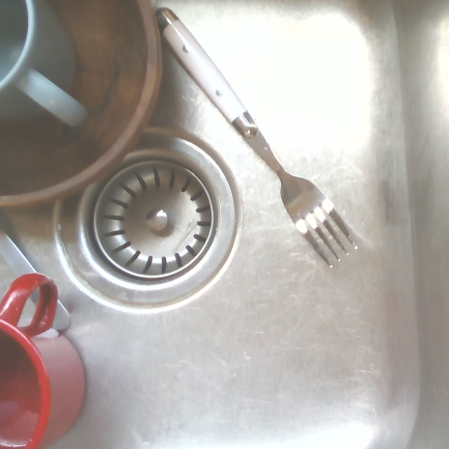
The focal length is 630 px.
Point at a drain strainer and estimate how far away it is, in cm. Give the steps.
Location: (153, 221)
Endpoints: (93, 228), (212, 211)
Size in pixels = sqrt((212 - 93)^2 + (228 - 211)^2) = 120 px
Actual size: about 7.9 cm
Depth = focal length * actual size / size in pixels = 630 * 7.9 / 120 = 41.5 cm
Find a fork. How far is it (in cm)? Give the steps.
Location: (312, 211)
Endpoints: (171, 10), (339, 252)
Size in pixels = sqrt((339 - 171)^2 + (252 - 10)^2) = 295 px
Actual size: about 19.1 cm
Depth = focal length * actual size / size in pixels = 630 * 19.1 / 295 = 40.8 cm
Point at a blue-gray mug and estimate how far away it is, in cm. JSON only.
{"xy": [26, 57], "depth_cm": 32.1}
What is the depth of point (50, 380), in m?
0.34
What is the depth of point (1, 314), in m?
0.33
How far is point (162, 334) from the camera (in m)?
0.41
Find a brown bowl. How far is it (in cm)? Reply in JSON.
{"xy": [37, 161], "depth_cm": 40.2}
